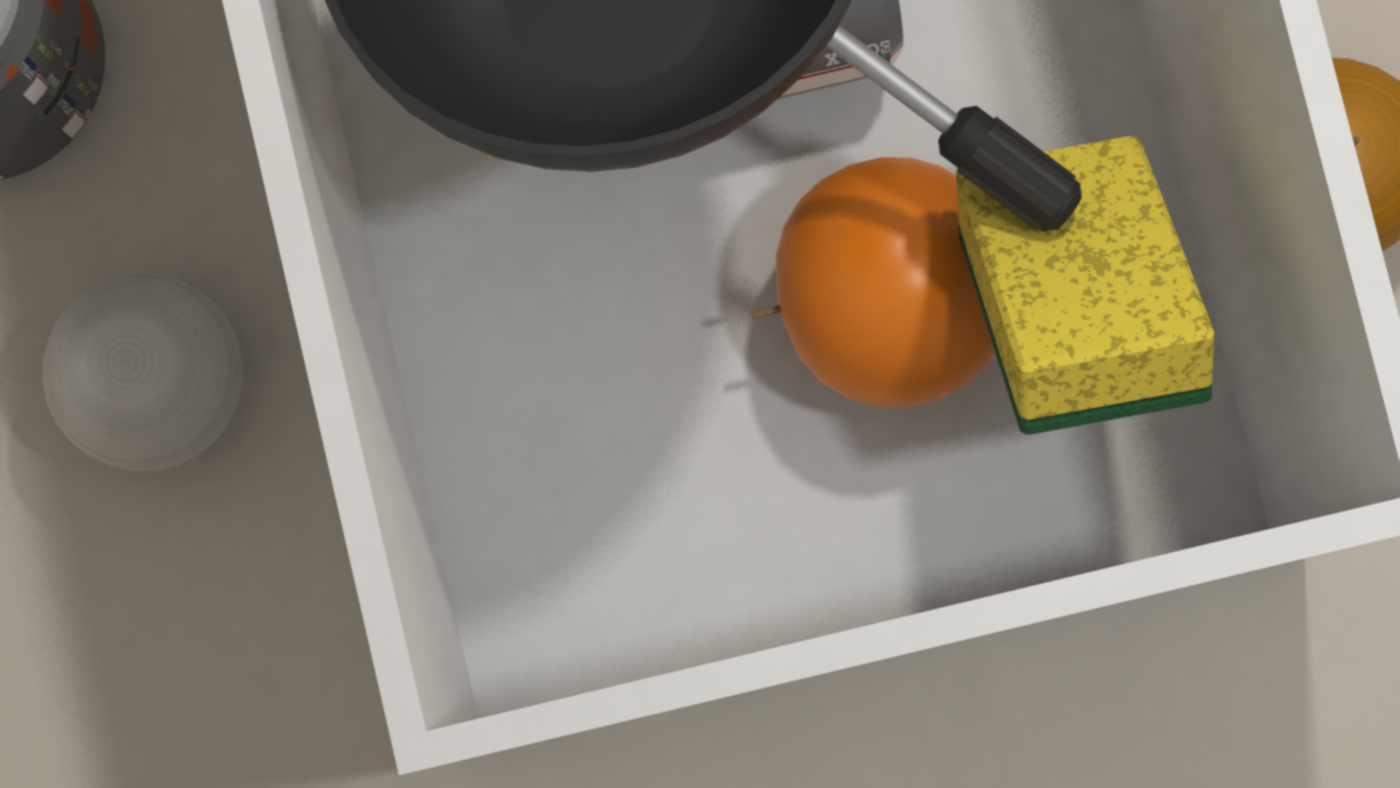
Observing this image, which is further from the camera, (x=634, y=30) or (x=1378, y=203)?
(x=1378, y=203)

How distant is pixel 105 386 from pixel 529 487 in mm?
152

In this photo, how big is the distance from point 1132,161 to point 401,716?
0.30 m

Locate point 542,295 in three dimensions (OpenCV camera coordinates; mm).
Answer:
(-55, -34, 1115)

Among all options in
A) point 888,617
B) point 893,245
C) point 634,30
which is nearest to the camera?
point 634,30

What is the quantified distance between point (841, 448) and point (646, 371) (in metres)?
0.07

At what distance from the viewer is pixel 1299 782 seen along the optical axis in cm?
110.2

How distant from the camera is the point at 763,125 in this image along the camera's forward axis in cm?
112.1

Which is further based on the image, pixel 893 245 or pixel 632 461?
pixel 632 461

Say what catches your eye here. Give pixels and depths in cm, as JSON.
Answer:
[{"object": "sponge", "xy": [1090, 297], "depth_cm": 97.3}]

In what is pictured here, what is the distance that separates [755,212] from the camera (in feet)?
3.67

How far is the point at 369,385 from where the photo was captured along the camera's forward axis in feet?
3.19

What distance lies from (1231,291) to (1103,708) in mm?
151

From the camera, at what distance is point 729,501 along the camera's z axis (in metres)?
1.11

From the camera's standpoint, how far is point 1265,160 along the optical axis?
973mm

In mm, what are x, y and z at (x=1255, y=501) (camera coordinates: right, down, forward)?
(192, 37, 1108)

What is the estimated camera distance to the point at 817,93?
112.2 centimetres

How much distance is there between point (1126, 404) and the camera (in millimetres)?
975
